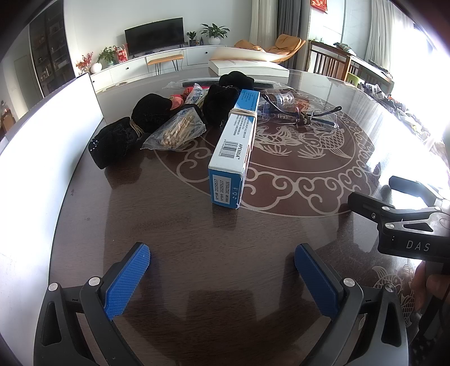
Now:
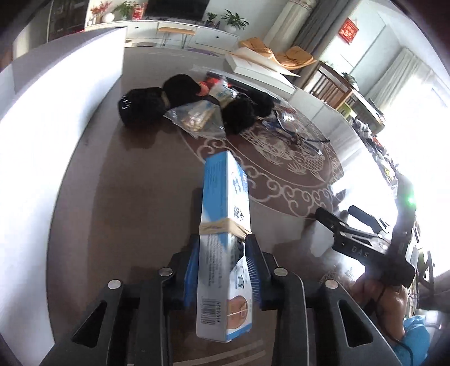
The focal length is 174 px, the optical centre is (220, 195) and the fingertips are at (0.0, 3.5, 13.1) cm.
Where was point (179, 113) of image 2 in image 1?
[156, 134]
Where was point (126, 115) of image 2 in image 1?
[98, 155]
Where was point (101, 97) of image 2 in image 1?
[85, 144]
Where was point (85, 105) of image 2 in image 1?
[65, 157]
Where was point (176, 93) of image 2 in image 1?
[147, 116]
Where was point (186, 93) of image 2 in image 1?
[157, 112]
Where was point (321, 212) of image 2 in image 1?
[355, 200]
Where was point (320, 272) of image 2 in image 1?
[370, 275]
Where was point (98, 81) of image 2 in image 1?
[76, 130]
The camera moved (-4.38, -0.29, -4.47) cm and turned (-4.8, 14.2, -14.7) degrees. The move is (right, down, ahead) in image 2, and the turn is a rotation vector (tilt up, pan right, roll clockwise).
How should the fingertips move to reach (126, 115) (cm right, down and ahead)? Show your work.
In image 1: (98, 155)
Lens distortion: too large to triangulate
Depth ≈ 14.9 cm
Right of the camera ≈ -9.9 cm
Down from the camera ≈ -8.4 cm
Offset = (right, down, depth) - fingertips = (-9.9, -8.4, 14.9) - (0.0, 3.5, 13.1) = (-9.9, -11.9, 1.8) cm
Between the fingers? no
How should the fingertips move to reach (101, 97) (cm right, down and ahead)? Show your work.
In image 1: (85, 144)
Lens distortion: too large to triangulate
Depth ≈ 17.7 cm
Right of the camera ≈ -17.2 cm
Down from the camera ≈ -14.2 cm
Offset = (right, down, depth) - fingertips = (-17.2, -14.2, 17.7) - (0.0, 3.5, 13.1) = (-17.2, -17.7, 4.6) cm
Between the fingers? no
